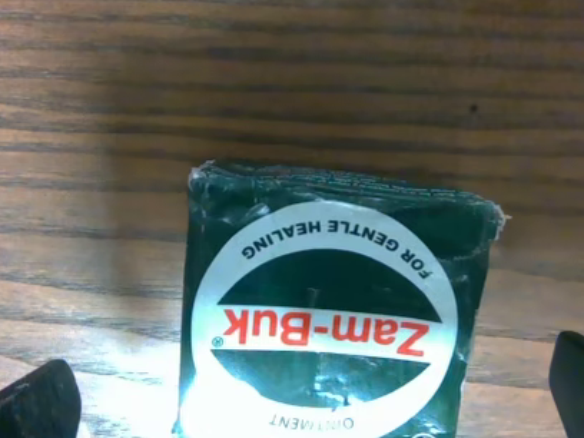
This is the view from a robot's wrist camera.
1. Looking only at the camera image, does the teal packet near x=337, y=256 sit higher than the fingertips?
yes
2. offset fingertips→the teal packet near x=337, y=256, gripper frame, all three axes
0.8 centimeters to the right; 2.5 centimeters up; 1.0 centimeters forward
